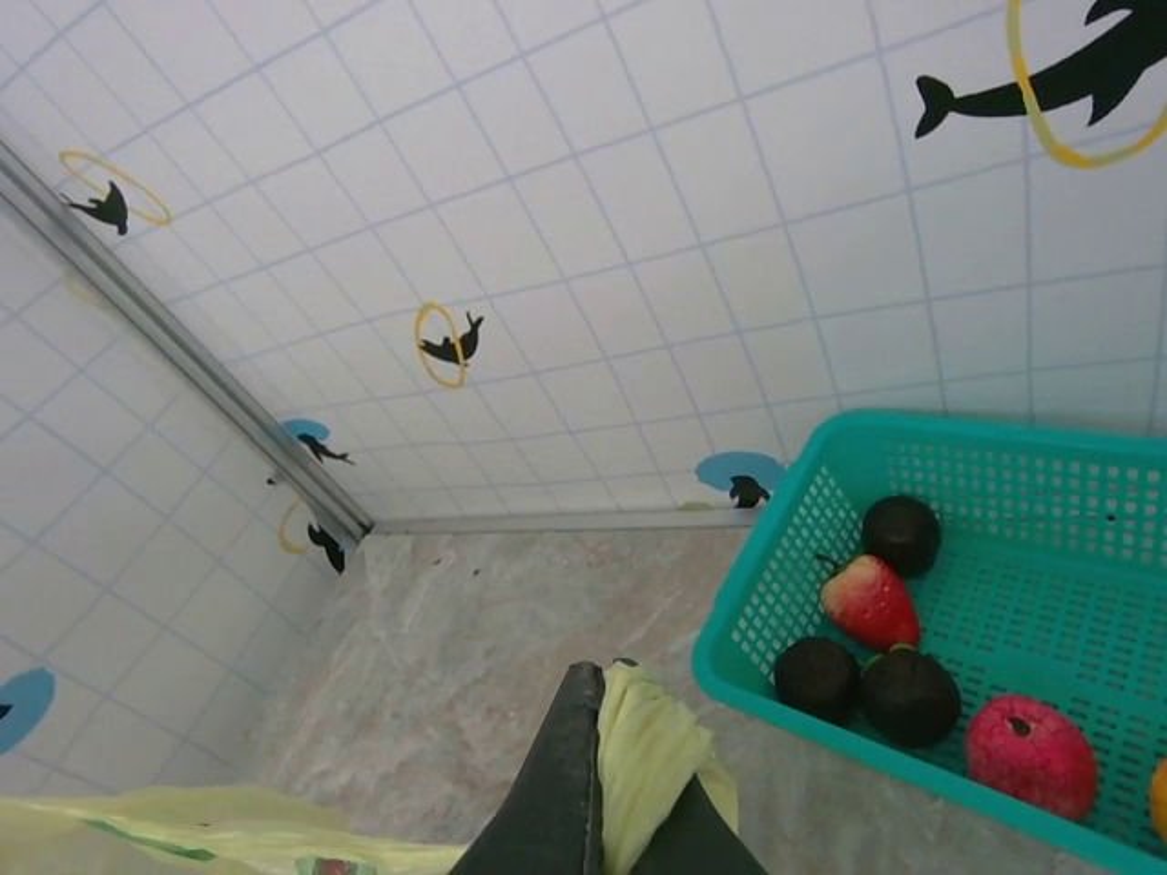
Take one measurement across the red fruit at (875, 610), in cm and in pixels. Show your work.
Physical size ≈ 5.2 cm
Opposite edges: (848, 632), (904, 587)
Size in the image = √((904 − 848)² + (632 − 587)²) = 72 px
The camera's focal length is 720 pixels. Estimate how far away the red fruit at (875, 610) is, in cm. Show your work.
Depth = focal length × physical size ÷ size in the image = 720 × 5.2 ÷ 72 = 52.0 cm
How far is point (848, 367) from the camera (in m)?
0.57
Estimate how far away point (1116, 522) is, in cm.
48.2
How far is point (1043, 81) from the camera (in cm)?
38.7
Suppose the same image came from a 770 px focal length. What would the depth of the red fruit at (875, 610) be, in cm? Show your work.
Depth = focal length × physical size ÷ size in the image = 770 × 5.2 ÷ 72 = 55.6 cm
